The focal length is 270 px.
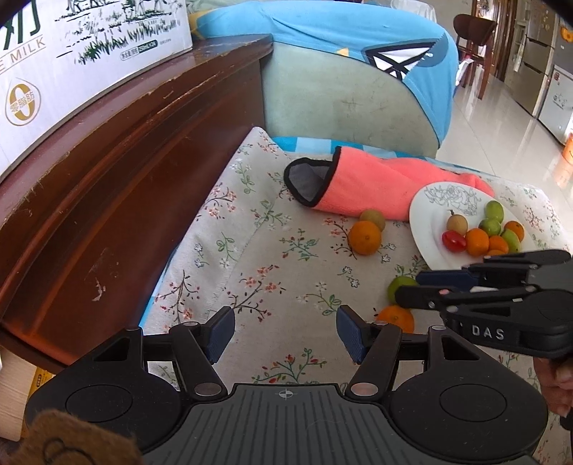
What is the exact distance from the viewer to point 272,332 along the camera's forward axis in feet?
0.719

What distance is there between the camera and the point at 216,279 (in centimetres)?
25.0

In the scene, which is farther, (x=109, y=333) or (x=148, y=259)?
(x=148, y=259)

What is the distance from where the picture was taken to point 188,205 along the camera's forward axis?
25.7 cm

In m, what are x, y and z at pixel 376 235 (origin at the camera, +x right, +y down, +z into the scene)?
(0.089, -0.012, 0.253)

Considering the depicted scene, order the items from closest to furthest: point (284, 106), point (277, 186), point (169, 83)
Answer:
point (169, 83)
point (277, 186)
point (284, 106)

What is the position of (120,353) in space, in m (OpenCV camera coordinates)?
(-0.056, 0.036, 0.072)

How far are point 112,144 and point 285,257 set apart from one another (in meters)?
0.189

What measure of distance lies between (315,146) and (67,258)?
380 mm

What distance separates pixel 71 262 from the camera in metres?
0.130

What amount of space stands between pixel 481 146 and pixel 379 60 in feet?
4.010

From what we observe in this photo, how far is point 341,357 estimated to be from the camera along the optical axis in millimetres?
202

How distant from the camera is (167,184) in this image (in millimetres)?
217

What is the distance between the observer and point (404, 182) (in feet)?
1.003

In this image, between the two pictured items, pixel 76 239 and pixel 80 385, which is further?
pixel 76 239

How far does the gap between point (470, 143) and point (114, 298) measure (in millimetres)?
1529

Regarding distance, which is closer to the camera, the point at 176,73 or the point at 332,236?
the point at 176,73

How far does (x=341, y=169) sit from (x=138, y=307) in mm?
260

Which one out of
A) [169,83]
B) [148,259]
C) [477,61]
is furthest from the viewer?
[477,61]

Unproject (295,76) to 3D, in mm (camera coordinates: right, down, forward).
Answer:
(14, -274, 365)

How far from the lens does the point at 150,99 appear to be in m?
0.147

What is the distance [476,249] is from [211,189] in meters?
0.307

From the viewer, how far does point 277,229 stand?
0.965 feet
